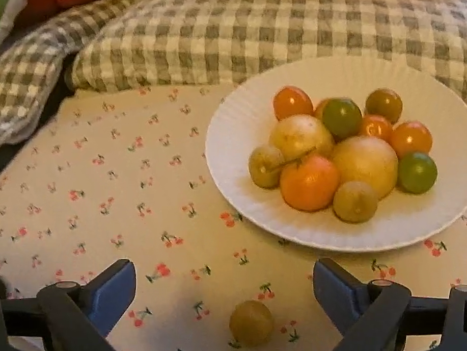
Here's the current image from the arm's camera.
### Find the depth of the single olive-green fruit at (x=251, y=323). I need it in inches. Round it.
approximately 8 inches

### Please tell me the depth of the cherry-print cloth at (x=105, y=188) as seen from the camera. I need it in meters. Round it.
approximately 0.33 meters

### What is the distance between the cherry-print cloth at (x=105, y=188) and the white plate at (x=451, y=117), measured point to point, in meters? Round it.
approximately 0.30 meters

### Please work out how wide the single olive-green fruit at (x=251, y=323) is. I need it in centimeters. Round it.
approximately 3 centimeters

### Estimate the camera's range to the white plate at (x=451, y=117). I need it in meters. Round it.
approximately 0.26 meters

